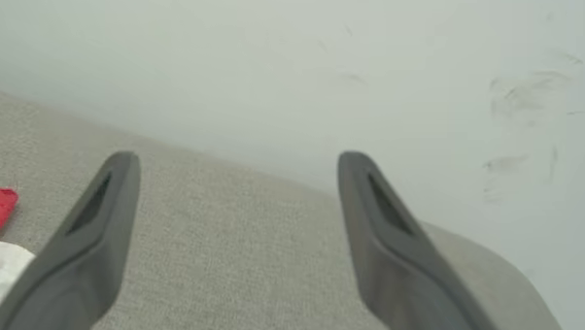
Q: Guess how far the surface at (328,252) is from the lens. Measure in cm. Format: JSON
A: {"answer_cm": 40.8}
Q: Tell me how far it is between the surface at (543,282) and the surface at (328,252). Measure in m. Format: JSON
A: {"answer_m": 0.454}
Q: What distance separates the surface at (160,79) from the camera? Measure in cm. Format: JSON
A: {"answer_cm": 60.3}
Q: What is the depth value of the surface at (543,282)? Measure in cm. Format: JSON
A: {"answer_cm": 72.7}
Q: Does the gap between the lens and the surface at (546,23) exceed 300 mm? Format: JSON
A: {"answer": true}
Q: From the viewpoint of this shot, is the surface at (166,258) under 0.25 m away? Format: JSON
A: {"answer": false}
